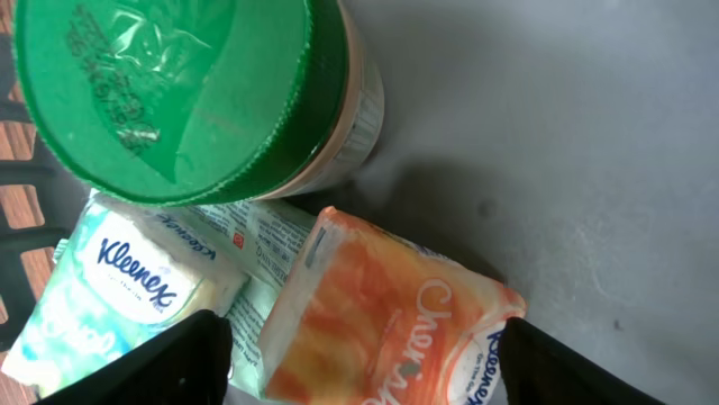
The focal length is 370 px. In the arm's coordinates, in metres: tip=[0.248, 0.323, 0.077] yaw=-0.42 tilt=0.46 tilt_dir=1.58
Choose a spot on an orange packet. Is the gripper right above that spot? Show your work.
Orange packet: at (383, 330)
Spot straight below the gripper: (357, 331)
Offset right in the picture ≈ 0.007 m
Offset up in the picture ≈ -0.001 m
Picture right, in the arm's axes = (cos(yaw), sin(yaw)) = (cos(-0.42), sin(-0.42)) = (0.913, -0.408)
Picture up, in the arm's axes = (-sin(yaw), cos(yaw)) = (0.408, 0.913)
Move = offset right × picture right + offset up × picture up = 0.007 × (0.913, -0.408) + (-0.001) × (0.408, 0.913) = (0.006, -0.004) m
Goal = tip + move = (0.248, 0.323) + (0.006, -0.004) = (0.254, 0.319) m
Length of the move = √(0.006² + (-0.004)²) = 0.007 m
Lined up (within 0.02 m)? 0.007 < 0.02, so yes
